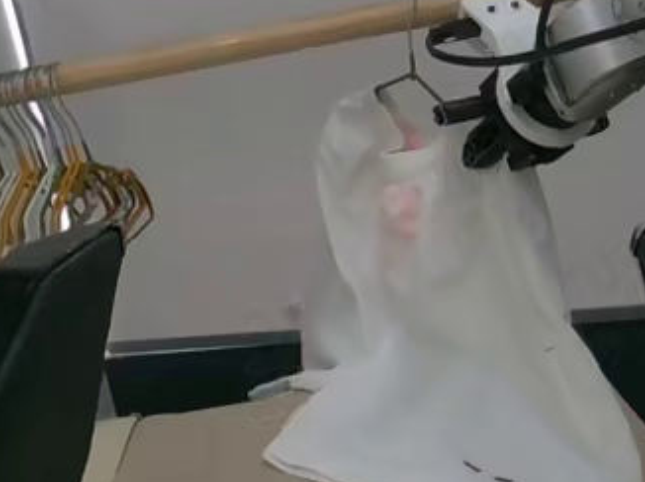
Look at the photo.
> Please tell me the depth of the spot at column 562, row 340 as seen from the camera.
21.7 in from the camera.
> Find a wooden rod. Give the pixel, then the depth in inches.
column 228, row 52, 25.7 in
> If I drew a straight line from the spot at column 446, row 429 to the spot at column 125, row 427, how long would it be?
My estimate is 11.7 in.
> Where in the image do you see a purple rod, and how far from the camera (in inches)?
No purple rod in view, so I can't say.
